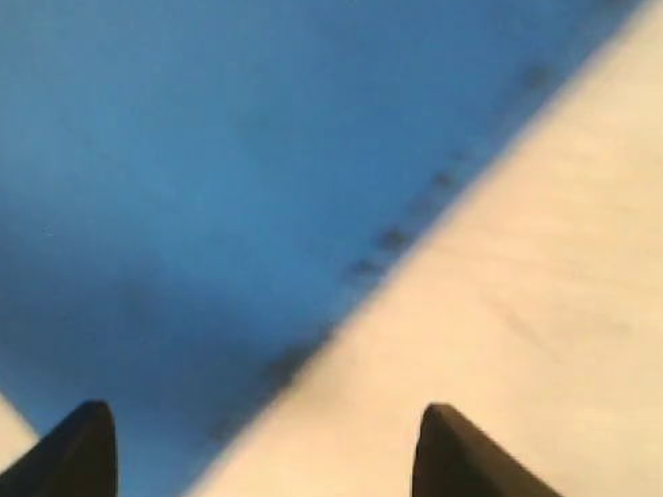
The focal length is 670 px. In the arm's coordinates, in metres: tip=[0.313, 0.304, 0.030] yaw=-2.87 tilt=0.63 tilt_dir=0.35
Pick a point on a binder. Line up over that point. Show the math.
Binder: at (107, 179)
Where the gripper would land: (346, 379)
Error right in the image ~ -0.069 m
Error up in the image ~ 0.031 m
Image right, in the arm's axes = (cos(yaw), sin(yaw)) = (cos(-2.87), sin(-2.87)) = (-0.963, -0.268)
Image up, in the arm's axes = (-sin(yaw), cos(yaw)) = (0.268, -0.963)
Move = error right * image right + error up * image up = -0.069 * (-0.963, -0.268) + 0.031 * (0.268, -0.963) = (0.075, -0.011) m
Target = tip + move = (0.313, 0.304) + (0.075, -0.011) = (0.388, 0.293) m
Distance to move = sqrt(0.075**2 + (-0.011)**2) = 0.076 m
Lined up already (within 0.02 m)? 0.076 >= 0.02, so no
